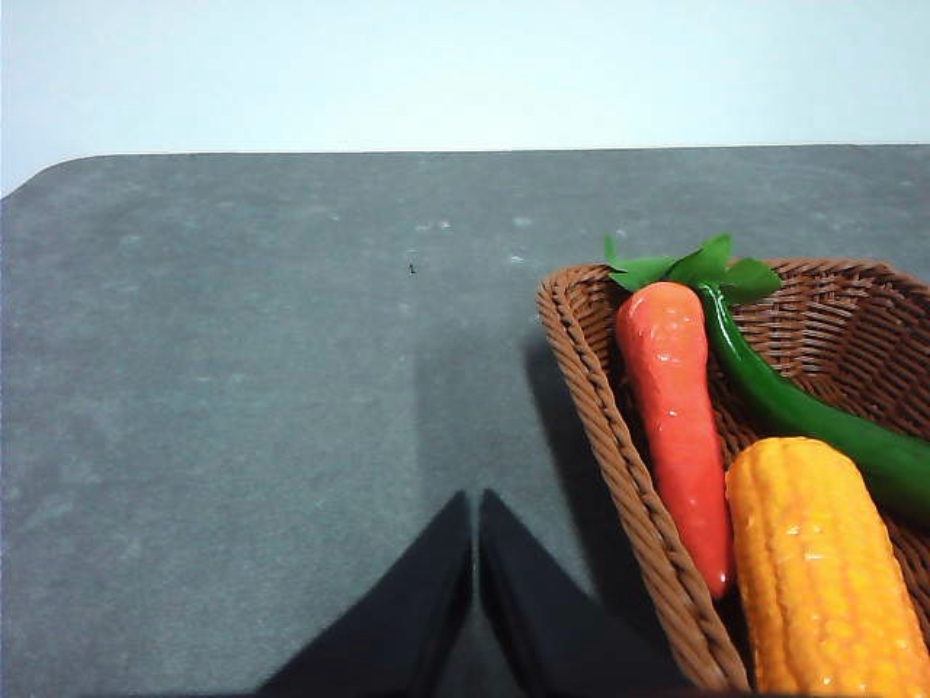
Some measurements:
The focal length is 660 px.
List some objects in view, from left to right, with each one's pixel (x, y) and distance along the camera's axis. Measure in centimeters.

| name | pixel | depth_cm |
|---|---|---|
| red carrot | [661, 339] | 29.1 |
| yellow corn cob | [829, 610] | 17.9 |
| brown wicker basket | [855, 335] | 35.0 |
| green chili pepper | [895, 467] | 25.8 |

